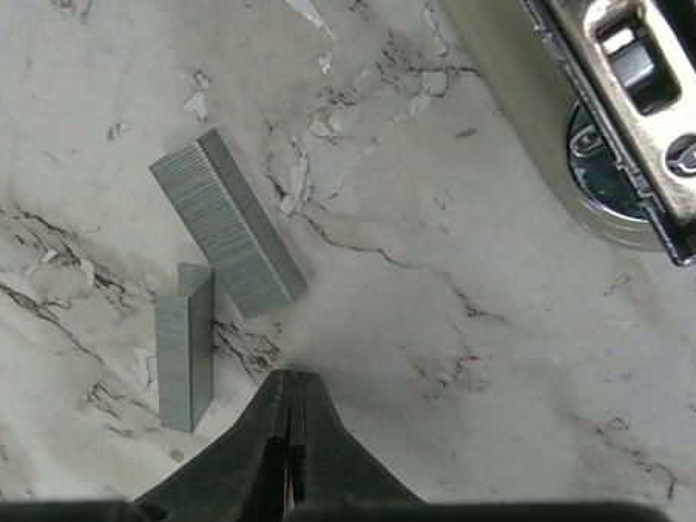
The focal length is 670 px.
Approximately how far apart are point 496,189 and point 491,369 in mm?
39

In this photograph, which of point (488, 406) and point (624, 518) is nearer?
point (624, 518)

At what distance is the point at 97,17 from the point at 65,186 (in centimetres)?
3.6

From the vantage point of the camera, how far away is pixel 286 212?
0.13m

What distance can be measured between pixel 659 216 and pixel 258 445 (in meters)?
0.06

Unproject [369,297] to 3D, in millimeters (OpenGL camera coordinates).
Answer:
(4, -8, -137)

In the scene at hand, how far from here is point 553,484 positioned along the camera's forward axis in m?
0.15

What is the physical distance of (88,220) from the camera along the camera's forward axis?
0.470ft

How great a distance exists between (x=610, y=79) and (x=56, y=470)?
6.75 inches

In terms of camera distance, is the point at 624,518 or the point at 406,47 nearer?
the point at 624,518

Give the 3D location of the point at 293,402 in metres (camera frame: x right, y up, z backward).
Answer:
(-0.010, -0.026, -0.120)

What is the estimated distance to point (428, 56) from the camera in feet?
0.38

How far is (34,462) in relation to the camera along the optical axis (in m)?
0.18

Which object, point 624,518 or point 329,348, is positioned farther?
point 329,348

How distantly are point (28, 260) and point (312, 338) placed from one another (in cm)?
6.9

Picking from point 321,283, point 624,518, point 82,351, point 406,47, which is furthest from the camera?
point 82,351

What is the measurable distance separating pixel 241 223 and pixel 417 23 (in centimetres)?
4.7

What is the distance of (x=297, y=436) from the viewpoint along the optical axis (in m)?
0.10

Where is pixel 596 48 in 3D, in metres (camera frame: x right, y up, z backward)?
(0.030, 0.025, -0.083)

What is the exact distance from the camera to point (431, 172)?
0.404 feet

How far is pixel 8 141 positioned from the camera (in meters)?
0.14

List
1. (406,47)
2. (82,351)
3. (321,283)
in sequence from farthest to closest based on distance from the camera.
(82,351)
(321,283)
(406,47)

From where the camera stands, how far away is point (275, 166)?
129mm
